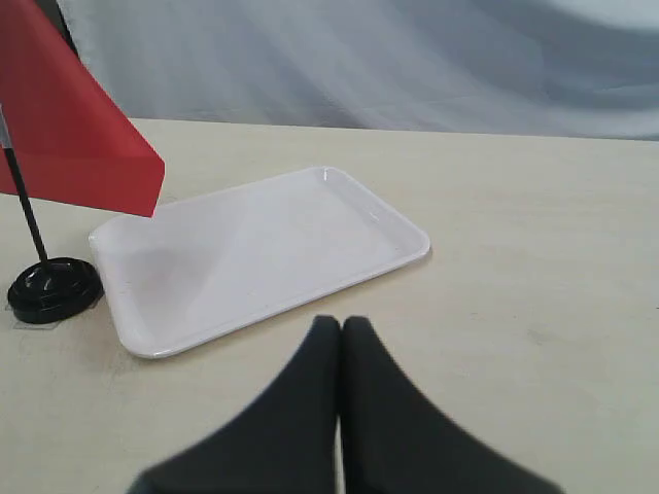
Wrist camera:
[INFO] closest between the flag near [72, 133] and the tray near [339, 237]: The flag
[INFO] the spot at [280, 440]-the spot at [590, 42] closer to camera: The spot at [280, 440]
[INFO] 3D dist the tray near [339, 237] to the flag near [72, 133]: 23.2 cm
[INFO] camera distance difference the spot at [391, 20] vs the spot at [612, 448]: 82.0 cm
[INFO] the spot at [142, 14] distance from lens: 119.8 cm
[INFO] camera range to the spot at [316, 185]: 54.9 cm
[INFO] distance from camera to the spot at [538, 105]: 116.8 cm
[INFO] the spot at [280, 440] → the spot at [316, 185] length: 48.8 cm
